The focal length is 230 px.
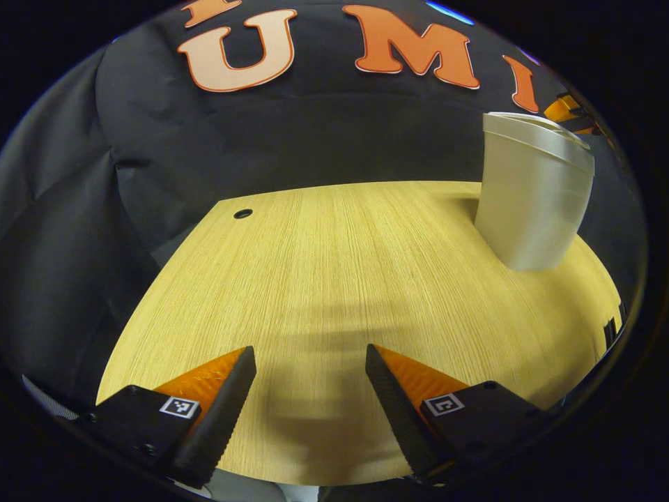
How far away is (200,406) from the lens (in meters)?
0.060

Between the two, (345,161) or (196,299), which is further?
(345,161)

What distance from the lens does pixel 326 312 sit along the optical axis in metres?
0.254

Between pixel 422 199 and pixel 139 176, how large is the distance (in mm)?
775

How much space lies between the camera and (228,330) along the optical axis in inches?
9.35

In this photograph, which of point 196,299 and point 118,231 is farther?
point 118,231

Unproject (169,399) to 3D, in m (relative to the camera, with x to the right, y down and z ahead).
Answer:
(-0.068, 0.073, 0.054)

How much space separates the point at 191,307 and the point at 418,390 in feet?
1.039

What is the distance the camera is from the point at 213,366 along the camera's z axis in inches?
4.04

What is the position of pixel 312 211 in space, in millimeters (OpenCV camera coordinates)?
(-45, -94, 461)

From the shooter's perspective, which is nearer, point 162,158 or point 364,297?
point 364,297

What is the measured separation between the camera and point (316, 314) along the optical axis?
0.831 ft

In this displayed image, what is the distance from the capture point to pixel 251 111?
40.1 cm

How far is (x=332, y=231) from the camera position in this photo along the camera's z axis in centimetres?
40.0

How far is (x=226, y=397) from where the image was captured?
0.252ft

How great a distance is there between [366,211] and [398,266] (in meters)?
0.180

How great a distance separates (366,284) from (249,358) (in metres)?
0.191

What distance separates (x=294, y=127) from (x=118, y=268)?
626 millimetres

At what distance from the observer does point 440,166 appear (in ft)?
1.757

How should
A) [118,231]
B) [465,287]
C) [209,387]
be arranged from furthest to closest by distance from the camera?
[118,231], [465,287], [209,387]

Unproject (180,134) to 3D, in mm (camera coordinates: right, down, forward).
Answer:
(-385, -355, 401)

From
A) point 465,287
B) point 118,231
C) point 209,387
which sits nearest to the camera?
point 209,387

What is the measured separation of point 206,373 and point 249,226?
0.385 m
